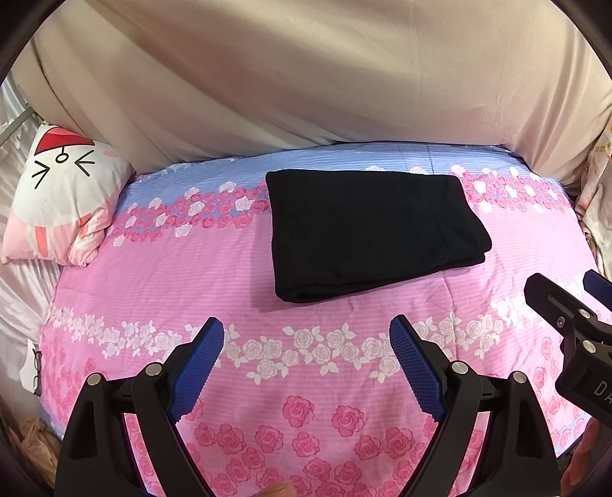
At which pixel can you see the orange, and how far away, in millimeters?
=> This photo doesn't show any orange.
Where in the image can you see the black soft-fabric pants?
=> 367,233
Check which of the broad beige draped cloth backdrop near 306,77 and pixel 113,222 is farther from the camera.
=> Pixel 113,222.
